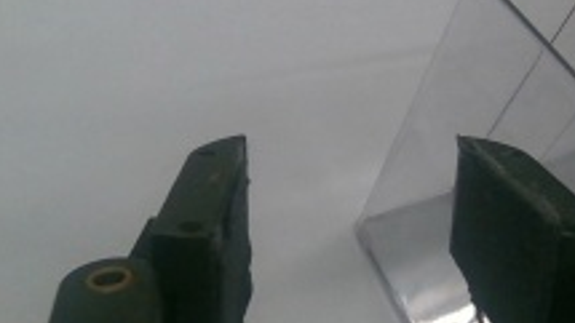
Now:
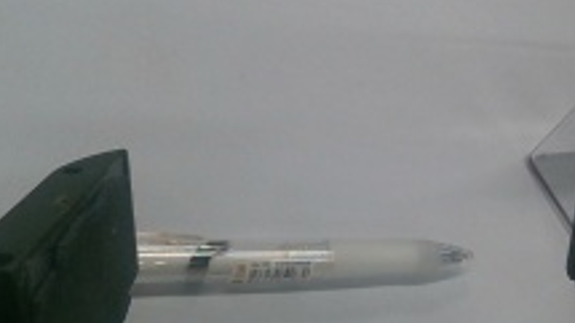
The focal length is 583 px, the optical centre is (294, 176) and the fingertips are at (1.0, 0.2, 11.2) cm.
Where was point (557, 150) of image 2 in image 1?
[390, 207]
